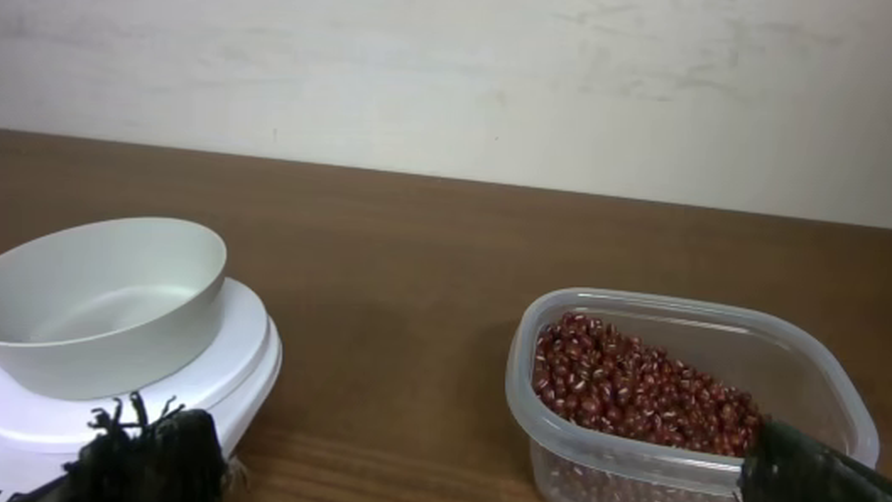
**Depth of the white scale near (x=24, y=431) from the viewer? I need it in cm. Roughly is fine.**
25

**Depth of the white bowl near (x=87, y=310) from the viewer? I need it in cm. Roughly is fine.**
32

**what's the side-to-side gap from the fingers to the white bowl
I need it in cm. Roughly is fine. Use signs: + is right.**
-24

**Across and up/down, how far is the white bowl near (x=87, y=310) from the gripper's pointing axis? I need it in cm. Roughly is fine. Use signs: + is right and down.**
[-24, 10]

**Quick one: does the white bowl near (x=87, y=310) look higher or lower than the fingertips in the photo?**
higher

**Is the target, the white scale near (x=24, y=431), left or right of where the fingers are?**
left

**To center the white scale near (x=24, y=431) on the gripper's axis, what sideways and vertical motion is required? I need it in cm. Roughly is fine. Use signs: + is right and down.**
[-22, 11]

